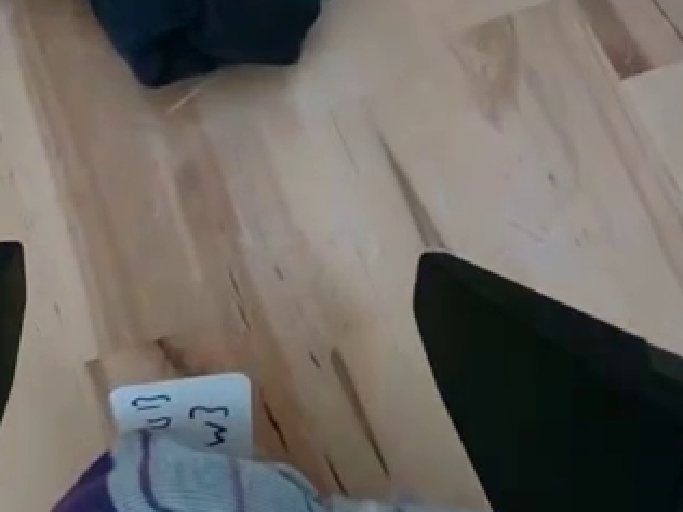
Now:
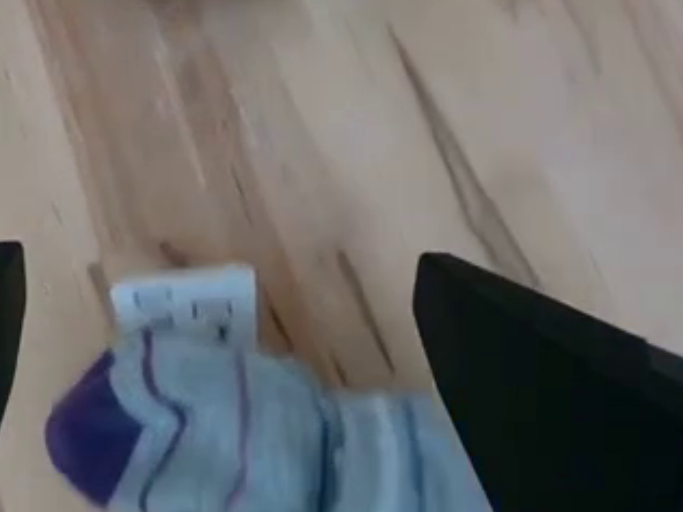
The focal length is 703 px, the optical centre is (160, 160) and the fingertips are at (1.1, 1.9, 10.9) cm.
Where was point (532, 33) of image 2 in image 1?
[514, 139]
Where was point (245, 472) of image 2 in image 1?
out of view
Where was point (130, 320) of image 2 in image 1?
[128, 422]
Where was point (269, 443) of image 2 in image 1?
out of view
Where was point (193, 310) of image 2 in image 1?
[190, 414]
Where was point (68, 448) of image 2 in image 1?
out of view
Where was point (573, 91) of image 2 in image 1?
[555, 195]
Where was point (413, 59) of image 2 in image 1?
[401, 162]
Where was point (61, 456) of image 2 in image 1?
out of view
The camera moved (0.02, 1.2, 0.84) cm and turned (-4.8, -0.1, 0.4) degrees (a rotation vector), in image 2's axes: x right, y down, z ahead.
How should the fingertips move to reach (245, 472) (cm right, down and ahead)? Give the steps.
Same point in image 1: out of view, so can't triangulate
Estimated depth: about 15.7 cm
Right of the camera = (x - centre x) * depth / focal length = (245 - 160) * 15.7 / 703 = 1.9 cm
Down from the camera = (y - centre y) * depth / focal length = (472 - 160) * 15.7 / 703 = 7.0 cm
Offset = (right, down, depth) - fingertips = (1.9, 7.0, 15.7) - (1.1, 1.9, 10.9) = (0.8, 5.1, 4.8) cm
Between the fingers? no
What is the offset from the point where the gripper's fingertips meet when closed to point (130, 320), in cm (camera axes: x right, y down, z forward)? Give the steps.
Same point in image 1: (128, 422)
Lens distortion: small
With the camera's turn undone = (128, 422) rotated by (4.8, 0.1, -0.4) degrees = (132, 357)
Disparity in y = 357 - 320 = 37 px
Pixels from centre = 357 - 160 = 197 px
Depth = (focal length * move down - pixels from centre * move ahead) / disparity = (703 * 1.2 - 197 * 0.84) / 37 = (843.6 - 165.48) / 37 = 678.12 / 37 = 18.3 cm
Right of the camera = (x - centre x) * depth / focal length = (130 - 160) * 18.3 / 703 = -0.8 cm
Down from the camera = (y - centre y) * depth / focal length = (320 - 160) * 18.3 / 703 = 4.2 cm
Offset = (right, down, depth) - fingertips = (-0.8, 4.2, 18.3) - (1.1, 1.9, 10.9) = (-1.9, 2.3, 7.4) cm
Between the fingers? no
